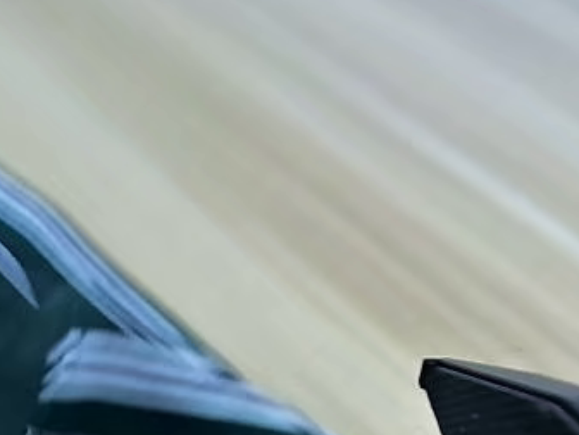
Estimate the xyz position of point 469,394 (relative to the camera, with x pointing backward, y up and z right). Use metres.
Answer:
(-0.085, -0.028, 0.028)

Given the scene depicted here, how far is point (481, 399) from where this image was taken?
0.269ft

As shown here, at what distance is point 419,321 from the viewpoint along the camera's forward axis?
185mm

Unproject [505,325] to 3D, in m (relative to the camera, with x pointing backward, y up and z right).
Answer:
(-0.196, -0.039, 0.074)

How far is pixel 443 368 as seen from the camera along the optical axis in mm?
93

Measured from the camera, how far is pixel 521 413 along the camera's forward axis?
0.239 feet

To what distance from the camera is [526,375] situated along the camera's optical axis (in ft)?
0.264

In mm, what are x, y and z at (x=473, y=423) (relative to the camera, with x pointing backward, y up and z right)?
(-84, -32, 29)

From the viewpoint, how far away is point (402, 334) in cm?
17.9

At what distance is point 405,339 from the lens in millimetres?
178

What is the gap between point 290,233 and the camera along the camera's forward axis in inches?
7.54

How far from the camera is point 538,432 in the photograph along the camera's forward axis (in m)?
0.070
